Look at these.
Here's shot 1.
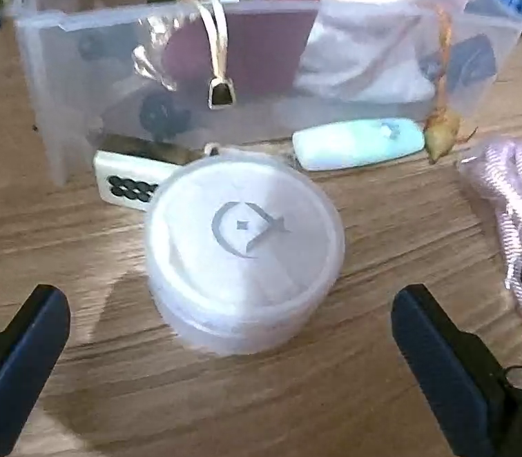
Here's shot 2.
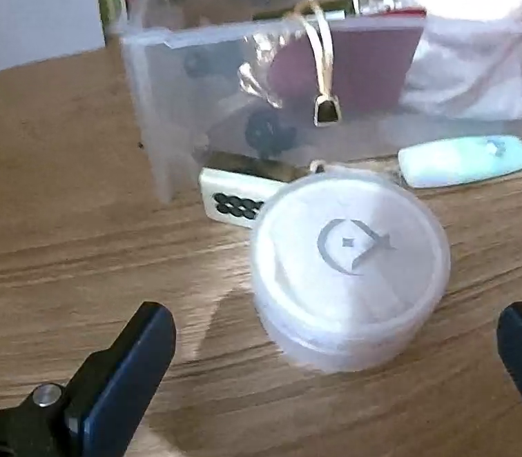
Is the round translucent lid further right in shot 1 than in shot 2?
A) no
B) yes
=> A) no
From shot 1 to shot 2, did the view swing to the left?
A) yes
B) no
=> A) yes
